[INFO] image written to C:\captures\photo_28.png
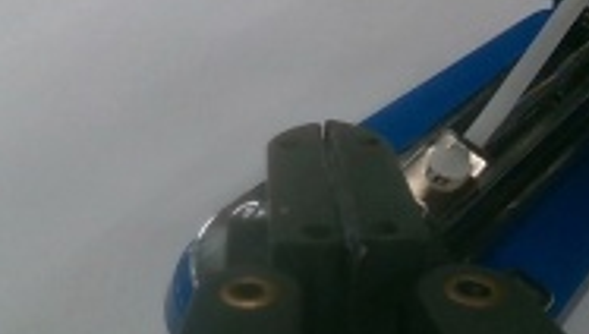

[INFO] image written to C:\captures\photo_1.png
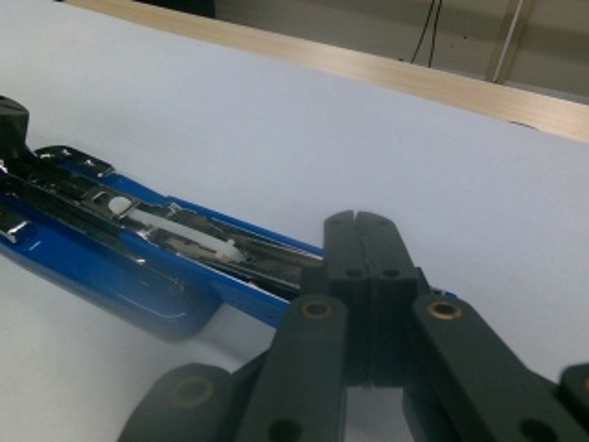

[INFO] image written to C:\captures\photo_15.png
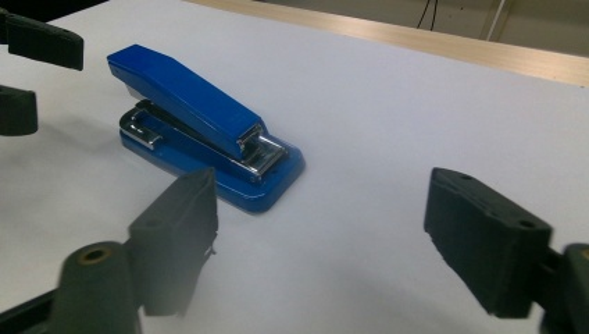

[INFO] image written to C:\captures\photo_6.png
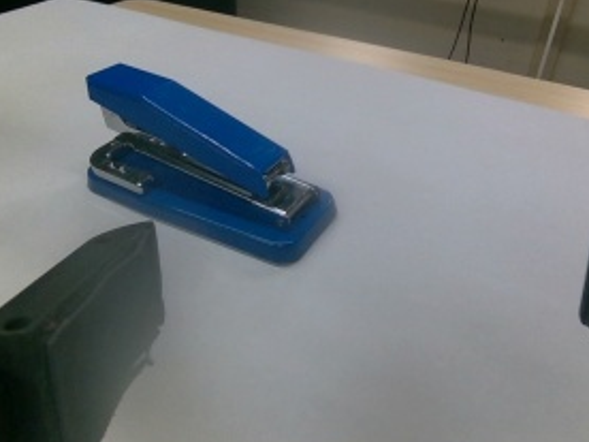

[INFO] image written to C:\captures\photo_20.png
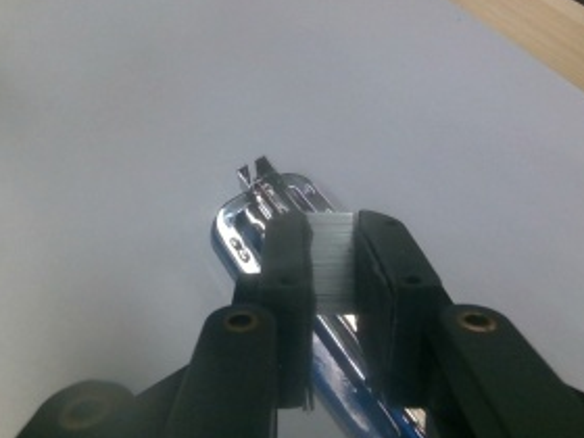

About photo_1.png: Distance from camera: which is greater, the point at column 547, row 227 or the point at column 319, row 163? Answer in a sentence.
Of the point at column 547, row 227 and the point at column 319, row 163, the more remote from the camera is the point at column 319, row 163.
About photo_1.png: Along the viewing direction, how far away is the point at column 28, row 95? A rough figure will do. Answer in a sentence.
The camera is separated from the point at column 28, row 95 by 287 mm.
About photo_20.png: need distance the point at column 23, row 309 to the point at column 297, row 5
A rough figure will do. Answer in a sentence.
Taking depth into account, the point at column 23, row 309 and the point at column 297, row 5 are 260 mm apart.
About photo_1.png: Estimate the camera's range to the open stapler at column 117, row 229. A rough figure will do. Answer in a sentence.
The camera's distance to the open stapler at column 117, row 229 comes out to 151 mm.
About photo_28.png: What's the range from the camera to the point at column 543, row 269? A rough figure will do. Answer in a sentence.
Seen from the camera, the point at column 543, row 269 lies at a depth of 129 mm.
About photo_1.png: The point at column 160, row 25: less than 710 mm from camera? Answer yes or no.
yes
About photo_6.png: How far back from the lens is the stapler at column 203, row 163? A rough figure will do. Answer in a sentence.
The stapler at column 203, row 163 sits 220 mm from the camera.
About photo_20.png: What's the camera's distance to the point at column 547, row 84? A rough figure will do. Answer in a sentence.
Measured from the camera, the point at column 547, row 84 is 270 mm away.
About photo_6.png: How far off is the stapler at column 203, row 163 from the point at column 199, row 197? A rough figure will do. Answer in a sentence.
Measured in 3D, the distance from the point at column 199, row 197 to the stapler at column 203, row 163 is 19 mm.
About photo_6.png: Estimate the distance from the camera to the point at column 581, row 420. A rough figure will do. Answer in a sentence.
The distance from the camera to the point at column 581, row 420 is 150 mm.
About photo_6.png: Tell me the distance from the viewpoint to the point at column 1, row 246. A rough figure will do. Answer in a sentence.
The point at column 1, row 246 appears at a camera distance of 228 mm.
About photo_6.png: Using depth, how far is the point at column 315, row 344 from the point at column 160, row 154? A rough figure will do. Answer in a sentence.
As the crow flies, the point at column 315, row 344 to the point at column 160, row 154 is 126 mm.
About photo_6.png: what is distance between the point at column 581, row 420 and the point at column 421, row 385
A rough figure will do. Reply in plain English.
Straight-line distance, the point at column 581, row 420 to the point at column 421, row 385: 54 mm.
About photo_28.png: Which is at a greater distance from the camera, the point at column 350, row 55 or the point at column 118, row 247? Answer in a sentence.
Between the point at column 350, row 55 and the point at column 118, row 247, the object deeper in the scene is the point at column 350, row 55.
